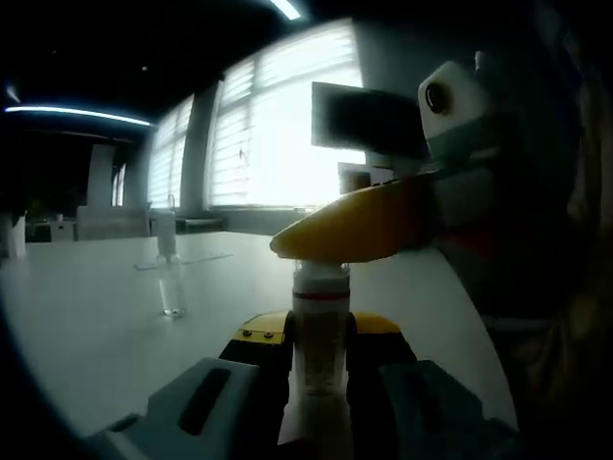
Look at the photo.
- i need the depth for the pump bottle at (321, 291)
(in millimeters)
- 90 mm
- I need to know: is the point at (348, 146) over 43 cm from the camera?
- Yes
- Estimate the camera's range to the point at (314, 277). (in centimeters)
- 9.0 cm
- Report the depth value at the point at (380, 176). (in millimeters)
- 1002 mm
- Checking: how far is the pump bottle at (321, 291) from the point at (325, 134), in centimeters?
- 92.0 cm
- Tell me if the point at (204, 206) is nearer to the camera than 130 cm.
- No
